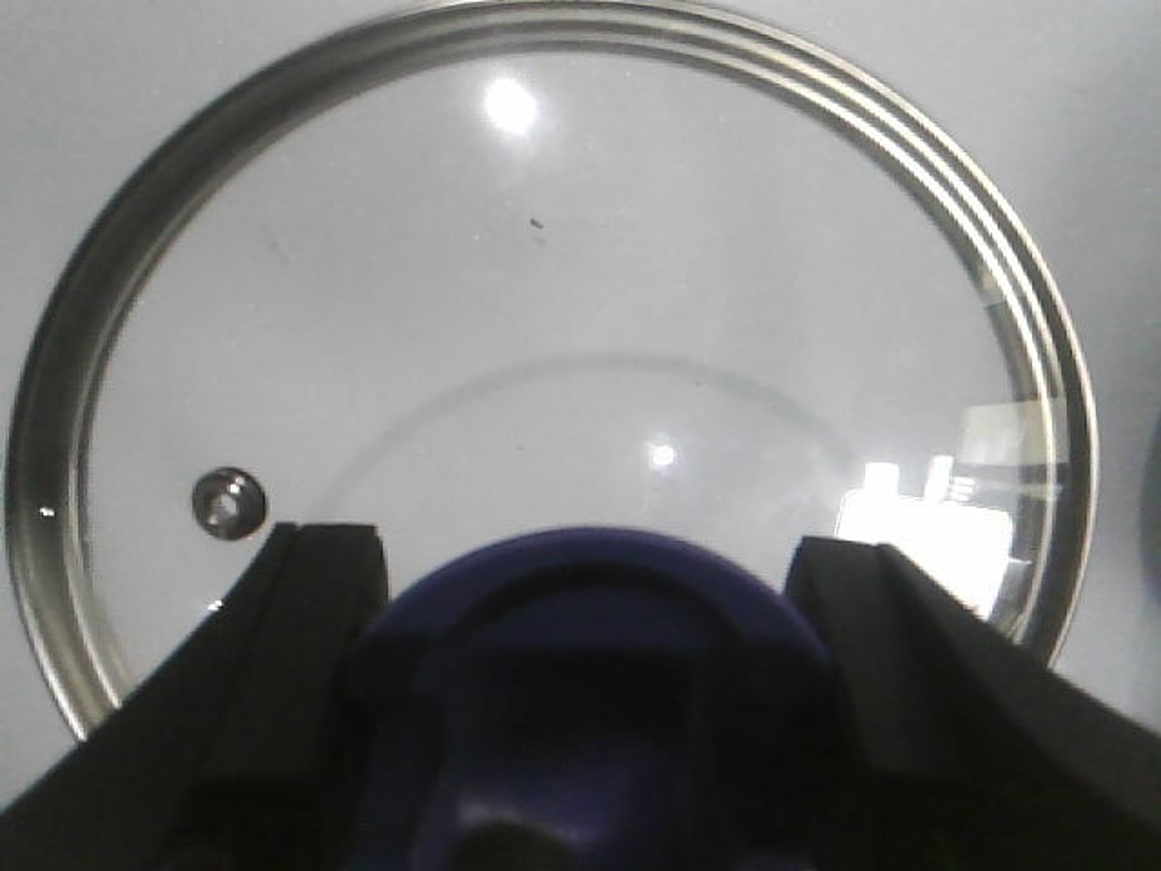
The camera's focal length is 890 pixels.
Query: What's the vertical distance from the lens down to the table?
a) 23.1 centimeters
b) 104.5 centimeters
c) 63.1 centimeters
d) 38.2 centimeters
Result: a)
